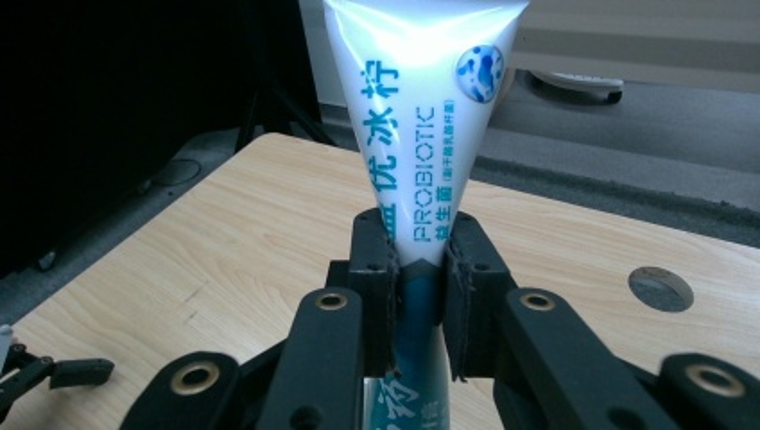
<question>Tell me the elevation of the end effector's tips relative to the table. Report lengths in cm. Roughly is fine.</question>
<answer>roughly 23 centimetres</answer>
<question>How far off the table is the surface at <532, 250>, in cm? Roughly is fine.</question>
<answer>roughly 0 centimetres</answer>
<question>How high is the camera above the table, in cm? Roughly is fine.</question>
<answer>roughly 31 centimetres</answer>
